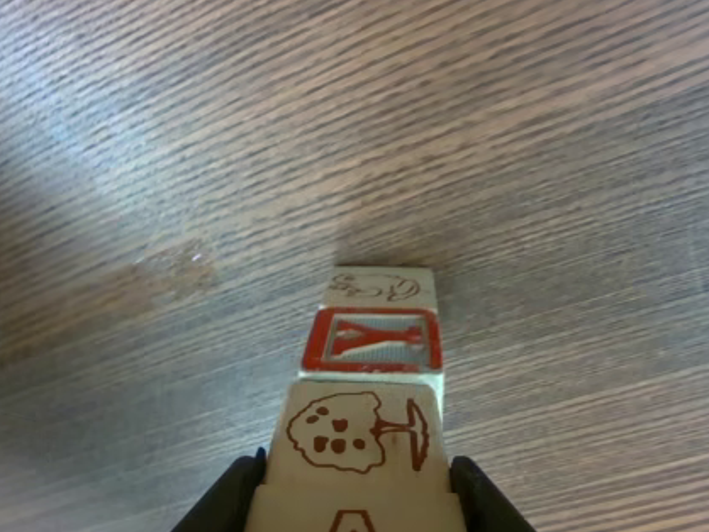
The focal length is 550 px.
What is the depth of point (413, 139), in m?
0.15
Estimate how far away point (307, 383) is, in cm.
10.6
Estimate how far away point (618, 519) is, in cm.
19.6
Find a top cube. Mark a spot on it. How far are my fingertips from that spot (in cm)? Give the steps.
Where the fingertips would meet: at (354, 483), depth ≈ 9.5 cm
Top cube: at (367, 285), depth ≈ 15.2 cm
Forward = object depth - fingertip depth = 15.2 - 9.5 = 5.7 cm
Right of the fingertips ≈ 0.3 cm
Down from the fingertips ≈ -3.4 cm
Distance = √(forward² + right² + down²) = √(5.7² + 0.3² + (-3.4)²) = 6.6 cm
